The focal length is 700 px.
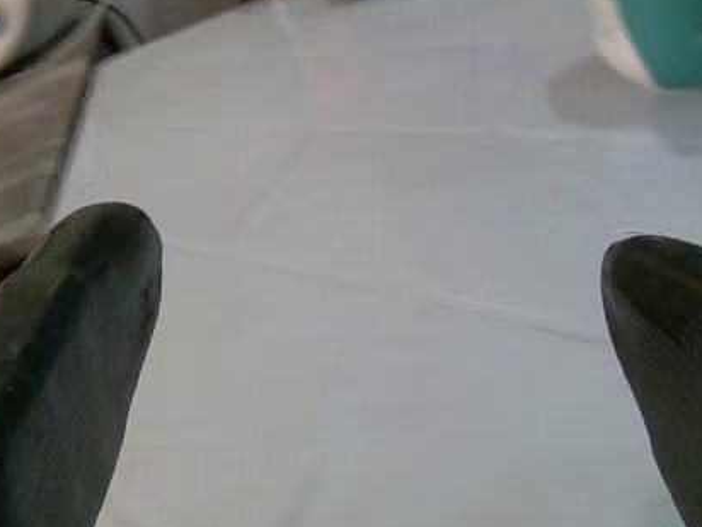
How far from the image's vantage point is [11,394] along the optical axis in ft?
0.20

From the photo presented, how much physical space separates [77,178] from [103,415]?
406 mm

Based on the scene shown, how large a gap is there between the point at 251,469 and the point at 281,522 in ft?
0.07

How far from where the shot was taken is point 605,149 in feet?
0.93

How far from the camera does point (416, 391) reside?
0.697ft

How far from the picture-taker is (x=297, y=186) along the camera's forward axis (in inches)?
13.40

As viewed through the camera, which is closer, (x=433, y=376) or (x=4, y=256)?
(x=433, y=376)

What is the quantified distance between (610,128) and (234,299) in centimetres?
17.3

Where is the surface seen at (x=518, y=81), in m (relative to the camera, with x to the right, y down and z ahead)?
(0.086, -0.094, 0.355)

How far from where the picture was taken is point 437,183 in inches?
11.92

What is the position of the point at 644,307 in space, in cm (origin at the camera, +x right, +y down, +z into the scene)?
(3.8, 0.6, 9.2)

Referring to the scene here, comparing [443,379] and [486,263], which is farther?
[486,263]

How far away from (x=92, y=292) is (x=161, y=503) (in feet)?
0.49

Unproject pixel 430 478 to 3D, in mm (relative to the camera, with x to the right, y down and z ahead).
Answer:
(20, 55, 186)

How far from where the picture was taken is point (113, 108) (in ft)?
1.80

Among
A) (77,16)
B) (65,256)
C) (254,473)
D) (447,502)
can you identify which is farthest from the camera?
(77,16)

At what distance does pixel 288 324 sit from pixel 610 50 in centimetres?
18.4

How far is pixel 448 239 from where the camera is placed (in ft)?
0.88

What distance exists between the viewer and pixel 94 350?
76 mm

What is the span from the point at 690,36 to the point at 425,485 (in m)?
0.20

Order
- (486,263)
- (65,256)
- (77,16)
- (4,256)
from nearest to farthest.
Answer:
(65,256) < (486,263) < (4,256) < (77,16)

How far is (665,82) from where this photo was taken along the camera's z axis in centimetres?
29.0

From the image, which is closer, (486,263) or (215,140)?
(486,263)
